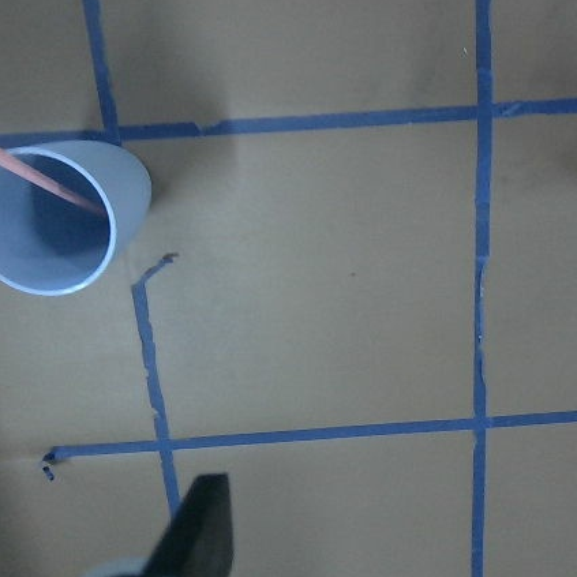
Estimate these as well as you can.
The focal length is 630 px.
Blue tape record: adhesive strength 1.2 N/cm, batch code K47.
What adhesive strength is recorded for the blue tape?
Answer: The recorded adhesive strength of the blue tape is 1.2 N/cm.
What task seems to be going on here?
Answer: Possibly handling a cup
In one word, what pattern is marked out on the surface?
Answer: Grid
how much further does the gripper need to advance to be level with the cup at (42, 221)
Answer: Still 23.0 cm.
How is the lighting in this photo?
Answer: The lighting is dim and rather flat, with soft shadows.
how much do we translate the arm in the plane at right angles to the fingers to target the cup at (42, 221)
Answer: The move is 21.2 cm left and 5.3 cm up.
